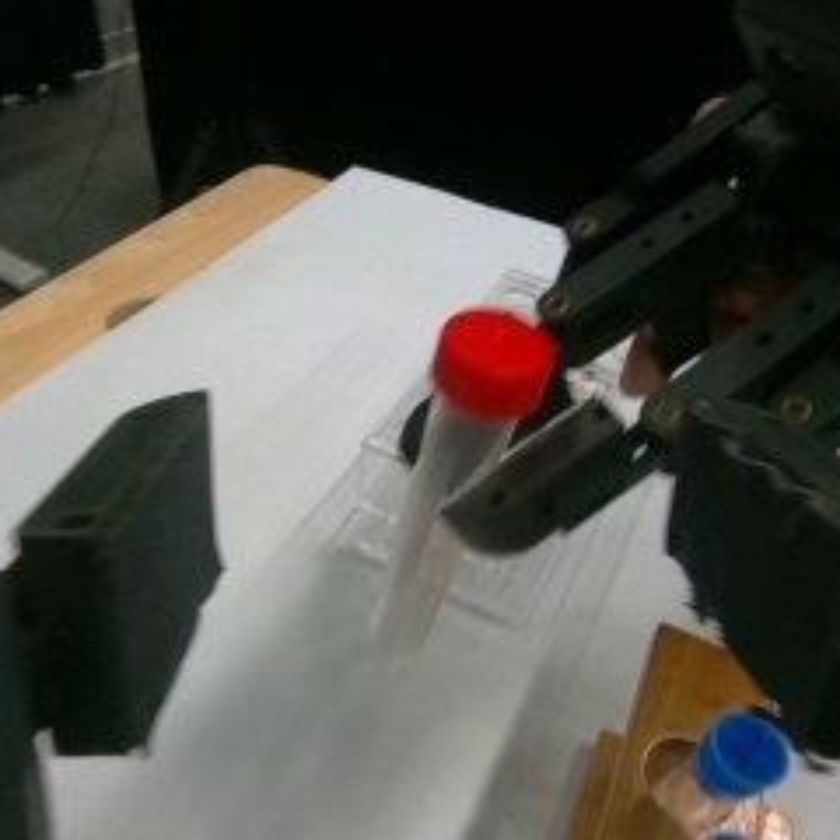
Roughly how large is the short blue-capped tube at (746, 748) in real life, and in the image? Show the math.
Physical span ≈ 1.9 cm
Opposite edges: (724, 794), (761, 719)
Span in pixels = √((761 − 724)² + (794 − 719)²) = 84 px
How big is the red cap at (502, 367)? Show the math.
Physical span ≈ 2.0 cm
Opposite edges: (437, 345), (543, 381)
Span in pixels = √((543 − 437)² + (381 − 345)²) = 112 px
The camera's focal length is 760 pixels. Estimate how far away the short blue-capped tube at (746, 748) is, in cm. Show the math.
Depth = focal length × physical span / span in pixels = 760 × 1.9 / 84 = 17.2 cm
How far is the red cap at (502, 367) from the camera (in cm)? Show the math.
Depth = focal length × physical span / span in pixels = 760 × 2.0 / 112 = 13.6 cm
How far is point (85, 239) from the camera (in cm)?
173.6
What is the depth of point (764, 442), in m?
0.082
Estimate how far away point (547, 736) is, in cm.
29.1
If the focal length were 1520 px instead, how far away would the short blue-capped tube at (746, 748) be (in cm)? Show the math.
Depth = focal length × physical span / span in pixels = 1520 × 1.9 / 84 = 34.4 cm
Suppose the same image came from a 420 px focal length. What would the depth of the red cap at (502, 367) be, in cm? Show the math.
Depth = focal length × physical span / span in pixels = 420 × 2.0 / 112 = 7.5 cm
